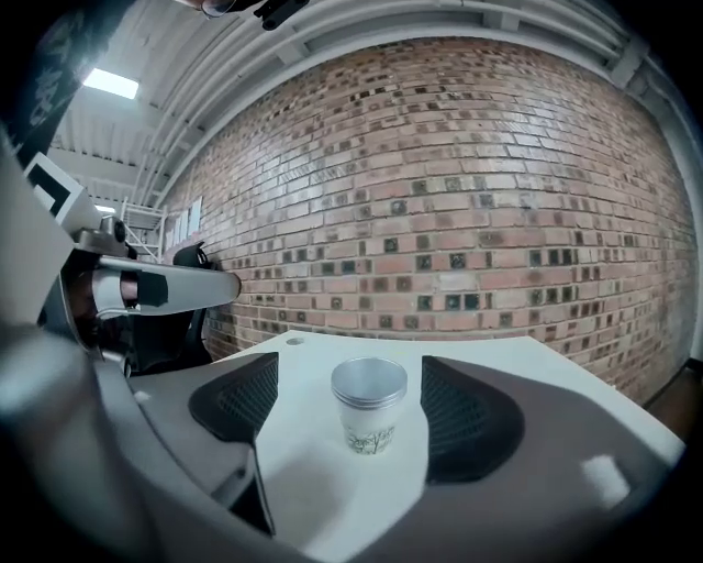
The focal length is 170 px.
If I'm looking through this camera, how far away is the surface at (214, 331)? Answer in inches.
33.4 in.

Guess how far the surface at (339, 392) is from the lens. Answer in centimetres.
13.3 cm.

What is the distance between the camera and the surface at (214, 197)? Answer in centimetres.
85.5 cm.

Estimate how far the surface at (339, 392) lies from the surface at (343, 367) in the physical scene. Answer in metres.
0.029 m.

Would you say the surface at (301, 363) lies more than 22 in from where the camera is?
No.

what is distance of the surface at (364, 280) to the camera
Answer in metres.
0.510 m.

